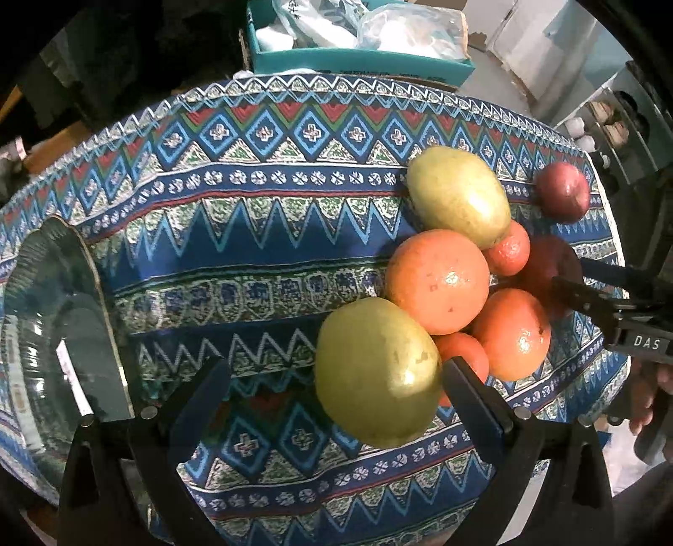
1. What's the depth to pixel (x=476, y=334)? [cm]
15.2cm.
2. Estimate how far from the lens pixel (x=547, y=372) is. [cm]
17.8cm.
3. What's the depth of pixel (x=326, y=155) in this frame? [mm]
174mm.
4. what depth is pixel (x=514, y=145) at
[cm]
21.4cm.
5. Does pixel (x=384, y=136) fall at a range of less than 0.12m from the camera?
No.
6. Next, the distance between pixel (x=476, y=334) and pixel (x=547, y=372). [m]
0.128m.
